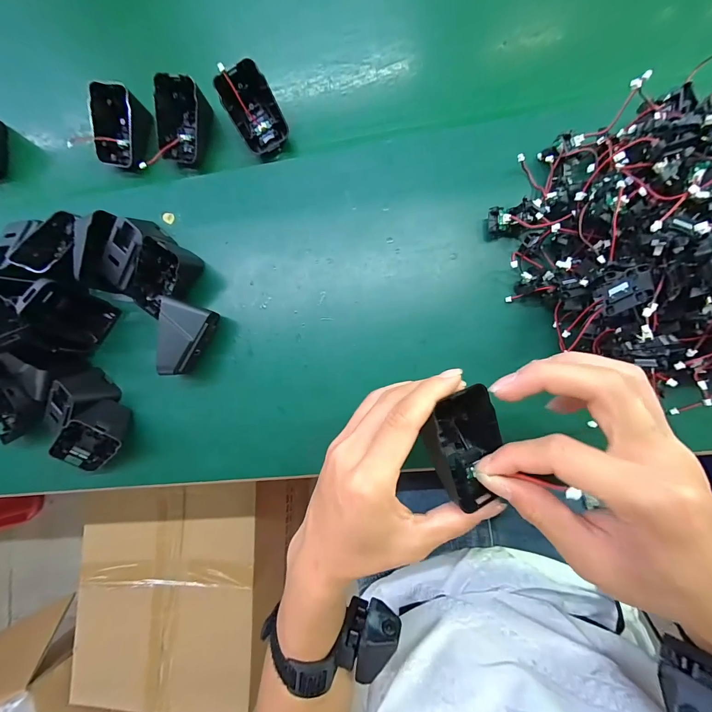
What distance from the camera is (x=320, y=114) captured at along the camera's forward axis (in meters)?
0.326

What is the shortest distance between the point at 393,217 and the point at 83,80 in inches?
26.30

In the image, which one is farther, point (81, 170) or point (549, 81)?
point (549, 81)

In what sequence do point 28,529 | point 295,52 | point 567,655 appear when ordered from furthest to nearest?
point 28,529 → point 295,52 → point 567,655

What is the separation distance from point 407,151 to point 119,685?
40.50 inches

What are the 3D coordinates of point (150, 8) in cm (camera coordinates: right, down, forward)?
(-36.3, -61.6, 58.6)

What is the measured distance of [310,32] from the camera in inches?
28.33

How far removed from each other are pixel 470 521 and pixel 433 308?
0.556ft

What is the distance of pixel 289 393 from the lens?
305mm

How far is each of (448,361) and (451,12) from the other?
89.5 cm

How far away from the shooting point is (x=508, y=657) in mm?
281

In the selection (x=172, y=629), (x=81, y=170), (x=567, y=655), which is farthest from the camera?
(x=172, y=629)

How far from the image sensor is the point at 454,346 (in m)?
0.289

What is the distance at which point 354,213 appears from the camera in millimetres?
303

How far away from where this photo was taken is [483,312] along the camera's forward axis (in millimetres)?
286

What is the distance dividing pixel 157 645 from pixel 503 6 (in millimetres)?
1482

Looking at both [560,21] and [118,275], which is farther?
[560,21]

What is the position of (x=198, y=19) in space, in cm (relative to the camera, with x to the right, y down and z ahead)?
(-29.7, -63.3, 62.3)

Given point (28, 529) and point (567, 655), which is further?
point (28, 529)

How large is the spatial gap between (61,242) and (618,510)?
0.485 m

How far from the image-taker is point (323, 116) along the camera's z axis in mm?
326

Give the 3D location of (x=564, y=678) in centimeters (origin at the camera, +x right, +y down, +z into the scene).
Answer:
(16.3, 25.3, 25.9)

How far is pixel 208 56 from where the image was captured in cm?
66.0
